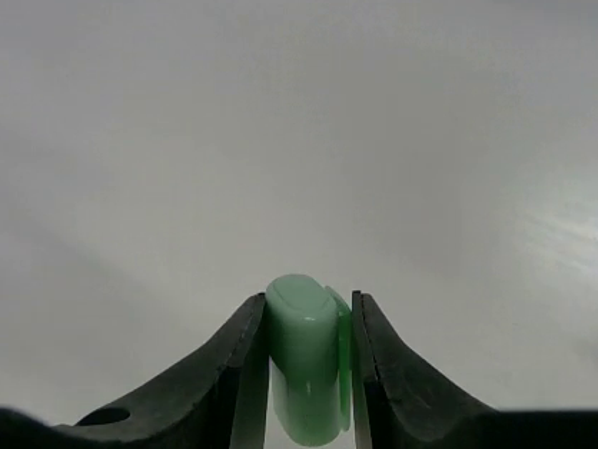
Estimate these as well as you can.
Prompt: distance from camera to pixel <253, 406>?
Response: From the viewpoint of this photo, pixel <253, 406> is 4.4 inches away.

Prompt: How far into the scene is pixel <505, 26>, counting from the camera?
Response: From the lens, pixel <505, 26> is about 11.8 inches away.

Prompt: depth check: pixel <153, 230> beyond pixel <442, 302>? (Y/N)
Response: Y

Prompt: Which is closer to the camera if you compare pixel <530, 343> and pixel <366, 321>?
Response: In this photo, of pixel <530, 343> and pixel <366, 321>, the one closer to the camera is pixel <366, 321>.

